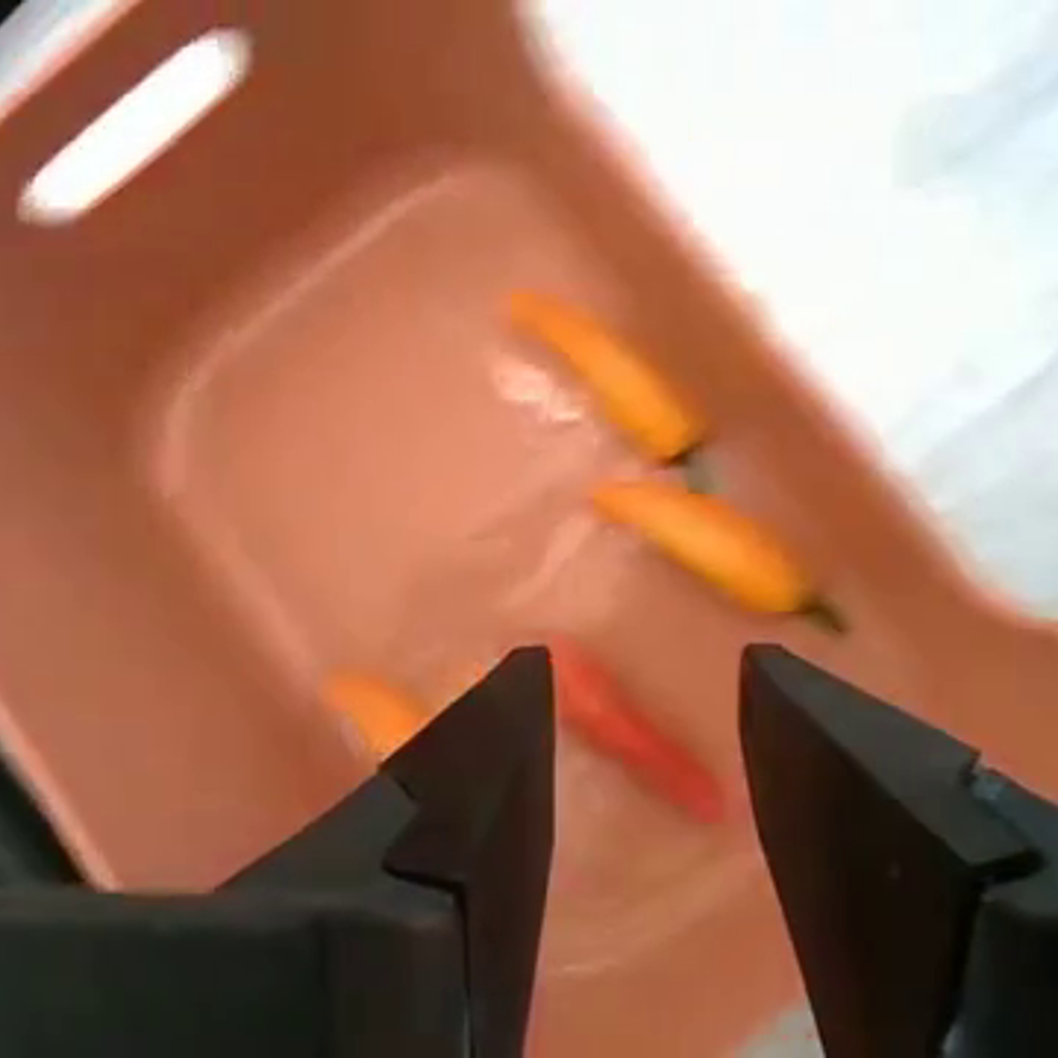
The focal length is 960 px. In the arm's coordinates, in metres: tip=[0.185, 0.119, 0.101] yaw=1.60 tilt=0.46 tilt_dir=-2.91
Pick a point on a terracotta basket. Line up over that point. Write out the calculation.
Terracotta basket: at (216, 451)
Spot straight below the gripper: (648, 672)
Gap right in the image ≈ -0.104 m
Gap up in the image ≈ 0.054 m
Image right, in the arm's axes = (cos(yaw), sin(yaw)) = (cos(1.60), sin(1.60)) = (-0.029, 1.000)
Image up, in the arm's axes = (-sin(yaw), cos(yaw)) = (-1.000, -0.029)
Move = gap right * image right + gap up * image up = -0.104 * (-0.029, 1.000) + 0.054 * (-1.000, -0.029) = (-0.051, -0.106) m
Target = tip + move = (0.185, 0.119) + (-0.051, -0.106) = (0.134, 0.013) m
Distance to move = sqrt((-0.051)^2 + (-0.106)^2) = 0.118 m
Already lined up (within 0.02 m)? 0.118 >= 0.02, so no
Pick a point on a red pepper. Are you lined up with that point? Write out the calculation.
Red pepper: at (601, 718)
Spot straight below the gripper: (648, 672)
Gap right in the image ≈ -0.010 m
Gap up in the image ≈ -0.010 m
Image right, in the arm's axes = (cos(yaw), sin(yaw)) = (cos(1.60), sin(1.60)) = (-0.029, 1.000)
Image up, in the arm's axes = (-sin(yaw), cos(yaw)) = (-1.000, -0.029)
Move = gap right * image right + gap up * image up = -0.010 * (-0.029, 1.000) + (-0.010) * (-1.000, -0.029) = (0.010, -0.010) m
Target = tip + move = (0.185, 0.119) + (0.010, -0.010) = (0.195, 0.109) m
Distance to move = sqrt(0.010^2 + (-0.010)^2) = 0.014 m
Lined up (within 0.02 m)? 0.014 < 0.02, so yes
